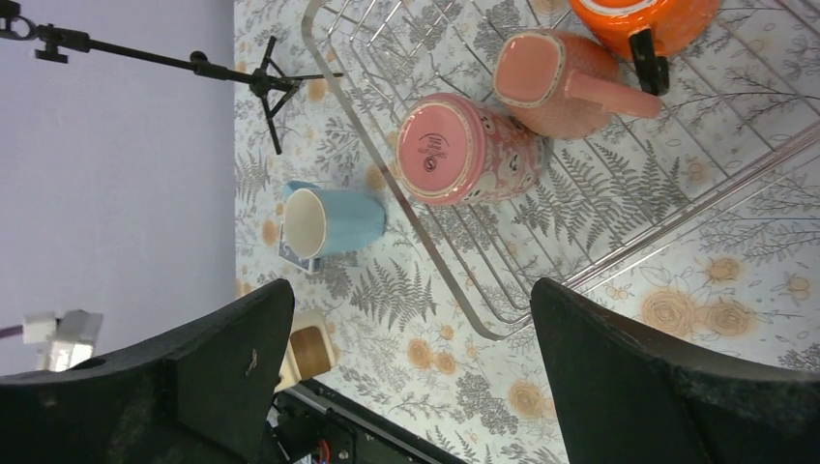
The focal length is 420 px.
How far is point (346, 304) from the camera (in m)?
0.621
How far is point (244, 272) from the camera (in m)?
0.805
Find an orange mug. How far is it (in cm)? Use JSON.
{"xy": [644, 29], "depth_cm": 26.0}
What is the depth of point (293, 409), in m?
0.696
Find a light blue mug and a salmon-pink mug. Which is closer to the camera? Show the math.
Light blue mug: pixel (334, 217), depth: about 47.0 cm
Salmon-pink mug: pixel (562, 91), depth: about 27.8 cm
Depths: 27.8 < 47.0
Closer to the camera: salmon-pink mug
